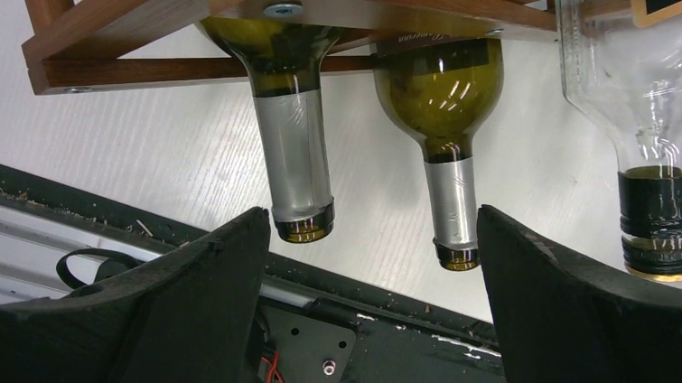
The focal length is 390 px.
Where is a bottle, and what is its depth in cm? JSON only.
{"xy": [281, 49], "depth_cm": 14.4}
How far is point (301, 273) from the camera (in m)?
0.313
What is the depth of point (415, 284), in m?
0.329
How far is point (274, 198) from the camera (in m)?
0.174
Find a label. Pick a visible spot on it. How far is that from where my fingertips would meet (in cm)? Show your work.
Where the fingertips would meet: at (371, 216), depth ≈ 14.9 cm
Label: at (289, 114), depth ≈ 16.0 cm
Ahead = object depth - fingertip depth = 16.0 - 14.9 = 1.1 cm
Right of the fingertips ≈ -3.4 cm
Down from the fingertips ≈ -4.0 cm
Straight-line distance = √(ahead² + right² + down²) = √(1.1² + (-3.4)² + (-4.0)²) = 5.4 cm
